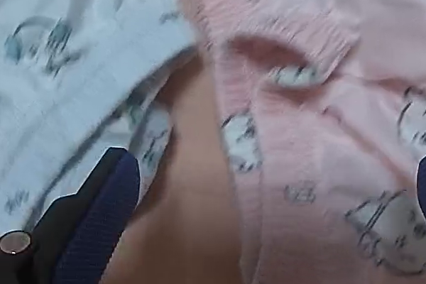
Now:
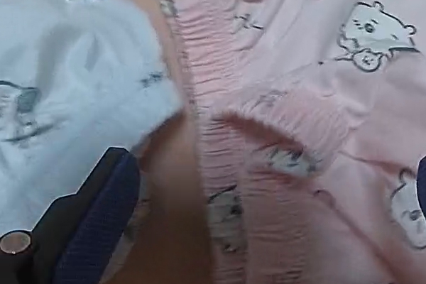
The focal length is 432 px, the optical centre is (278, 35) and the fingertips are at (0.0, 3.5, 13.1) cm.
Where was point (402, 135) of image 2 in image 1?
[405, 64]
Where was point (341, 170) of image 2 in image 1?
[349, 93]
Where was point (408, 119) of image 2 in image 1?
[412, 53]
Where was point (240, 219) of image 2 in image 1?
[254, 138]
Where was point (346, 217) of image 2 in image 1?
[355, 132]
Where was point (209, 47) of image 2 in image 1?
out of view
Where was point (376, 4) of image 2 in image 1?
out of view
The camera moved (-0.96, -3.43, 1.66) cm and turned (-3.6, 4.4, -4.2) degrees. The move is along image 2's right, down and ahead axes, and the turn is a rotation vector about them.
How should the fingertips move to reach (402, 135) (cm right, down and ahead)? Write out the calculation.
Match in image 1: (405, 64)
Lens distortion: small
With the camera's turn undone = (405, 64) rotated by (3.6, -4.4, 4.2) degrees = (368, 44)
Parallax in y = 44 − 135 = -91 px
Pixels from centre = 44 − 35 = 9 px
Depth = (focal length × move down − pixels from centre × move ahead) / parallax = (432 × (-3.43) − 9 × 1.66) / (-91) = (-1481.76 − 14.94) / (-91) = -1496.7 / (-91) = 16.4 cm
Right of the camera ≈ 4.9 cm
Down from the camera ≈ 4.0 cm
From the fingertips = (right, down, depth) − fingertips = (4.9, 4.0, 16.4) − (0.0, 3.5, 13.1) = (4.9, 0.5, 3.3) cm
Would closing now pinch that exact spot? no
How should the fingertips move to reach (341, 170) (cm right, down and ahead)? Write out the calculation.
Match in image 1: (349, 93)
Lens distortion: small
With the camera's turn undone = (349, 93) rotated by (3.6, -4.4, 4.2) degrees = (312, 69)
Parallax in y = 69 − 170 = -101 px
Pixels from centre = 69 − 35 = 34 px
Depth = (focal length × move down − pixels from centre × move ahead) / parallax = (432 × (-3.43) − 34 × 1.66) / (-101) = (-1481.76 − 56.44) / (-101) = -1538.2 / (-101) = 15.2 cm
Right of the camera ≈ 2.3 cm
Down from the camera ≈ 5.0 cm
From the fingertips = (right, down, depth) − fingertips = (2.3, 5.0, 15.2) − (0.0, 3.5, 13.1) = (2.3, 1.5, 2.1) cm
Would closing now pinch that exact spot? no
